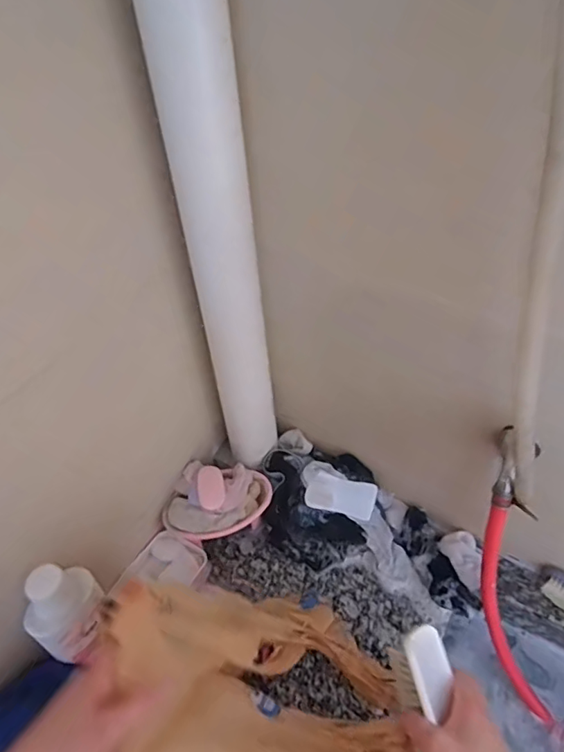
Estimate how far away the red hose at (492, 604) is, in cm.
66.6
